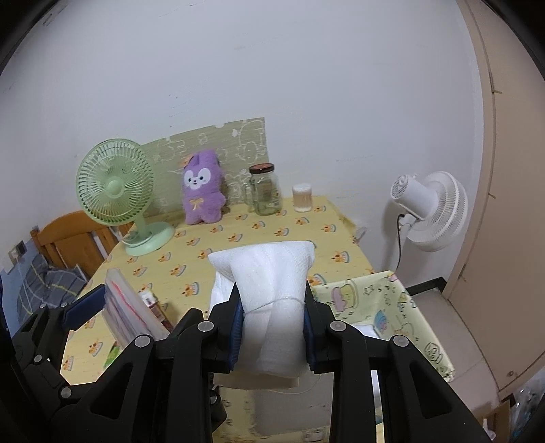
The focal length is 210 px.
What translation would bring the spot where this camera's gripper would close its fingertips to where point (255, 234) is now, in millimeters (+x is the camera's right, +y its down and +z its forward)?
(-40, -35, 395)

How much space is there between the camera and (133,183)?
406mm

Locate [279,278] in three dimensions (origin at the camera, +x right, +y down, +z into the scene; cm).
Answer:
(0.4, 2.2, 9.9)

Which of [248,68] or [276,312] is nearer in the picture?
[276,312]

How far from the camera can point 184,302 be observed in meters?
0.348

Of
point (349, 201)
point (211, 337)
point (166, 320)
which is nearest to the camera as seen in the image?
point (211, 337)

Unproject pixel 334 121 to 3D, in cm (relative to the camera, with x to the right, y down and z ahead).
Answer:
(20.3, -35.9, 58.1)

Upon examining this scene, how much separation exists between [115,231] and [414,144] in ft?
4.098

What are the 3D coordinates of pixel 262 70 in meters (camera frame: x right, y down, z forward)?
(-0.026, -0.492, 0.492)

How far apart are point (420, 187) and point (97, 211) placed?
0.894m

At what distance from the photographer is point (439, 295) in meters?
0.997

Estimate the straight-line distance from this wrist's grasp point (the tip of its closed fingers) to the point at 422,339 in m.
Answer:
0.159

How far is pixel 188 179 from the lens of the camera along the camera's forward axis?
58.0cm

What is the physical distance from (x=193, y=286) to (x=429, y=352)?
39.1 centimetres

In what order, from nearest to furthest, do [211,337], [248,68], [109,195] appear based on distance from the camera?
[211,337], [109,195], [248,68]

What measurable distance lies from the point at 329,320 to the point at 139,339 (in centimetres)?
7.9

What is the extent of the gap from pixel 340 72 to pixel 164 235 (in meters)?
0.743

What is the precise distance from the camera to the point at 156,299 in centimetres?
26.1

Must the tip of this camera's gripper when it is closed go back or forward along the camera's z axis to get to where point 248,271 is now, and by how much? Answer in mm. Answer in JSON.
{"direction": "back", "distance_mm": 24}

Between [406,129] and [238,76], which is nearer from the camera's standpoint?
[238,76]

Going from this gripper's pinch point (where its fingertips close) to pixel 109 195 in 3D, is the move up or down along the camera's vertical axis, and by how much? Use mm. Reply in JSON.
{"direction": "up", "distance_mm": 124}

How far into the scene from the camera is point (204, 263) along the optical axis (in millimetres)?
444

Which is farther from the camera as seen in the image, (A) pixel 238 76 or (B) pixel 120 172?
(A) pixel 238 76

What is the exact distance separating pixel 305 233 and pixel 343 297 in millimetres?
287

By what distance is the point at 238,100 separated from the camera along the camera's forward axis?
0.539 m

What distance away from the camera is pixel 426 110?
53.1 centimetres

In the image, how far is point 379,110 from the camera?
0.553m
